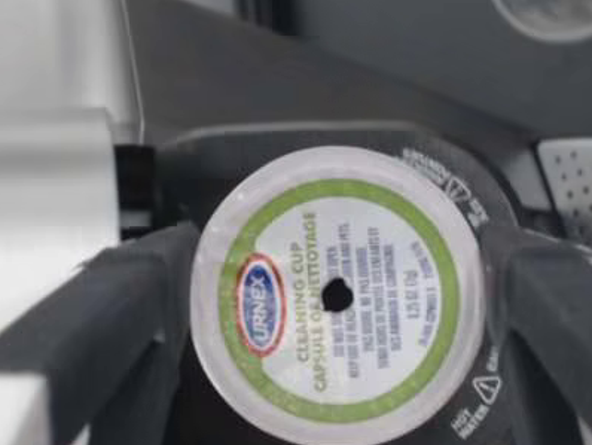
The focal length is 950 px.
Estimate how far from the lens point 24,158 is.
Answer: Approx. 7.5 inches
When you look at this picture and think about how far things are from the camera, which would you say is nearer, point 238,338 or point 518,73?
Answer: Point 238,338
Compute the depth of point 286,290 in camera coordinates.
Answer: Approx. 5.1 inches
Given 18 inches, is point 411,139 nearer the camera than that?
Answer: Yep
